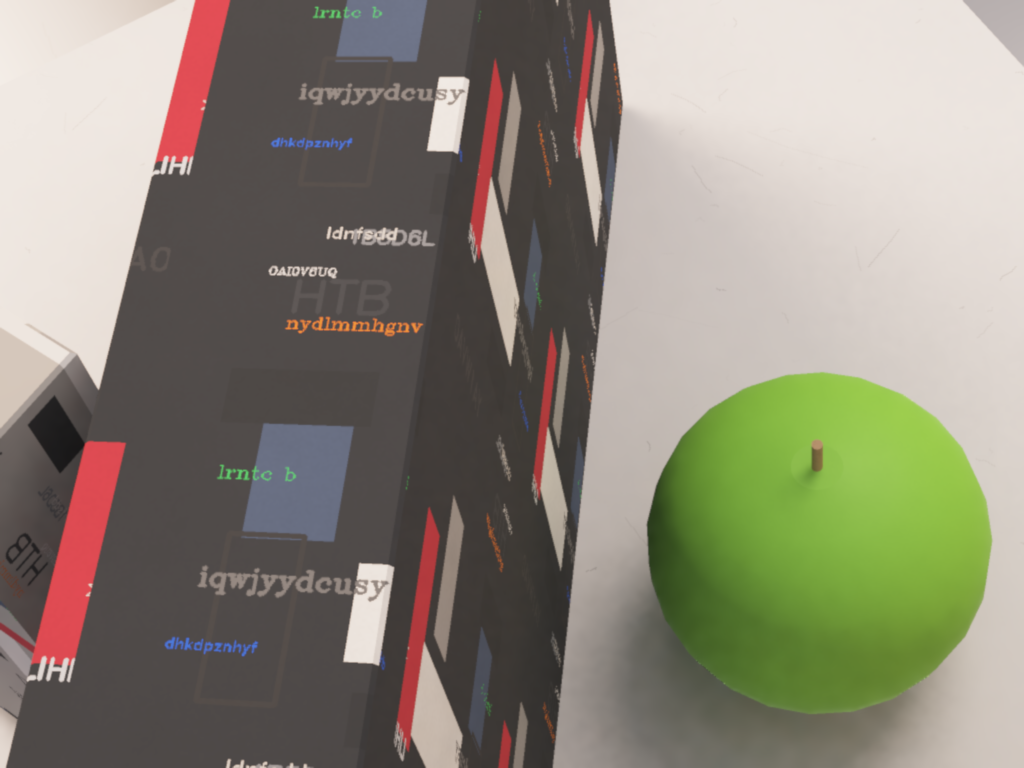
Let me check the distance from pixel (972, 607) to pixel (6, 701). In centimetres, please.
~23.6 cm
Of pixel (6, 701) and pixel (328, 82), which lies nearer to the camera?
pixel (328, 82)
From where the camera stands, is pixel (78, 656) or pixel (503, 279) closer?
pixel (78, 656)
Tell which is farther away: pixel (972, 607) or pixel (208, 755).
pixel (972, 607)
